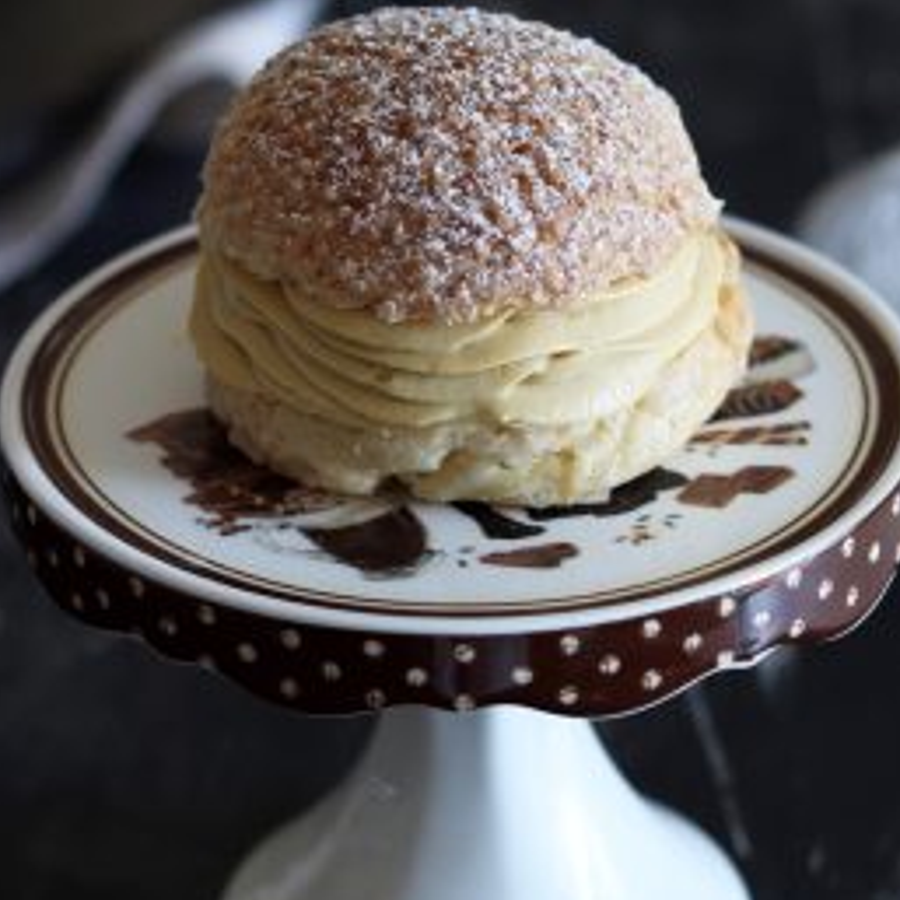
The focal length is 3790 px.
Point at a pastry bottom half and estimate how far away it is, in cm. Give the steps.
Location: (502, 446)
Edge pixels: (257, 460), (733, 383)
Size in pixels = √((733 − 257)² + (460 − 383)²) = 482 px
Real size ≈ 6.3 cm
Distance = focal length × real size ÷ size in pixels = 3790 × 6.3 ÷ 482 = 49.5 cm
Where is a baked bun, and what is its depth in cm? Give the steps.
Location: (460, 264)
Edge pixels: (201, 201), (747, 334)
Size in pixels = √((747 − 201)² + (334 − 201)²) = 562 px
Real size ≈ 7.4 cm
Distance = focal length × real size ÷ size in pixels = 3790 × 7.4 ÷ 562 = 49.9 cm
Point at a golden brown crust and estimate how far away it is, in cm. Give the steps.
Location: (450, 169)
Edge pixels: (208, 166), (698, 173)
Size in pixels = √((698 − 208)² + (173 − 166)²) = 490 px
Real size ≈ 6.4 cm
Distance = focal length × real size ÷ size in pixels = 3790 × 6.4 ÷ 490 = 49.5 cm
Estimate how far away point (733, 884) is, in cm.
56.9
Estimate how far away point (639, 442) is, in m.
0.500
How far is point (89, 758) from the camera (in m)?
0.604
